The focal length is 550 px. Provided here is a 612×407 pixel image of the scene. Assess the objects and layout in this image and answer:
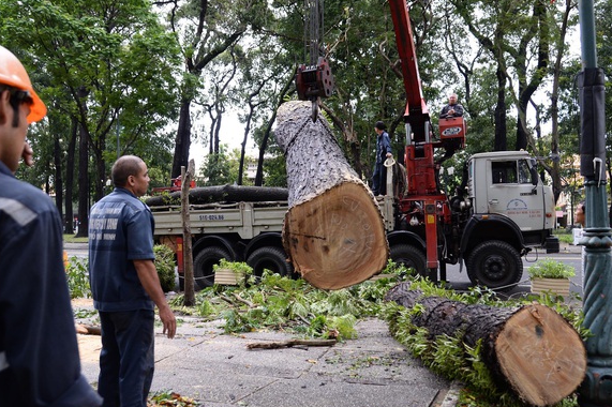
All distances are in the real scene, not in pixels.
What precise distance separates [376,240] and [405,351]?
1.82m

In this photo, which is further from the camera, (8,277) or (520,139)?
(520,139)

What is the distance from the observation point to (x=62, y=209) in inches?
1915

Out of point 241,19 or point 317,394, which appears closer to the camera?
point 317,394

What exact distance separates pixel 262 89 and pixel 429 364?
2810cm

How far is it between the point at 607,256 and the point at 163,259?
27.6 ft

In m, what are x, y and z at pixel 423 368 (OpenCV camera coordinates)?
(1.14, 1.60, 5.41)

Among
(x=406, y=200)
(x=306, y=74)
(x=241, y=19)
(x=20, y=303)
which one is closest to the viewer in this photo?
(x=20, y=303)

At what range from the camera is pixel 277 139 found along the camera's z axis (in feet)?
22.2

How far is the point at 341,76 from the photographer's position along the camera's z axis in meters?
19.5

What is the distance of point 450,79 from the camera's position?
30226mm

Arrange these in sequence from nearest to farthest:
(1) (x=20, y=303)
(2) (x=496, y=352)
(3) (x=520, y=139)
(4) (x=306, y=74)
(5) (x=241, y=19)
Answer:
1. (1) (x=20, y=303)
2. (2) (x=496, y=352)
3. (4) (x=306, y=74)
4. (5) (x=241, y=19)
5. (3) (x=520, y=139)

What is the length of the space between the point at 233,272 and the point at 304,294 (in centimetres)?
181

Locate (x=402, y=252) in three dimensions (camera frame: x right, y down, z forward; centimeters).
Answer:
(184, 93, 1063)

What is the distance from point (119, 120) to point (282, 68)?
12414mm

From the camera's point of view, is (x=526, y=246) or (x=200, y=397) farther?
(x=526, y=246)

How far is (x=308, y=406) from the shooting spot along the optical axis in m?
4.31

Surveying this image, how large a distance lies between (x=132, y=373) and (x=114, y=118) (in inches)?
554

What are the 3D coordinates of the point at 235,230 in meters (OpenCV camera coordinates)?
(-1.50, 0.58, 11.76)

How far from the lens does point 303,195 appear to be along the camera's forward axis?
198 inches

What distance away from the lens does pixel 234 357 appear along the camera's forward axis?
599cm

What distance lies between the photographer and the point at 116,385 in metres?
3.72

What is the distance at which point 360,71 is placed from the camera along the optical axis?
63.2ft
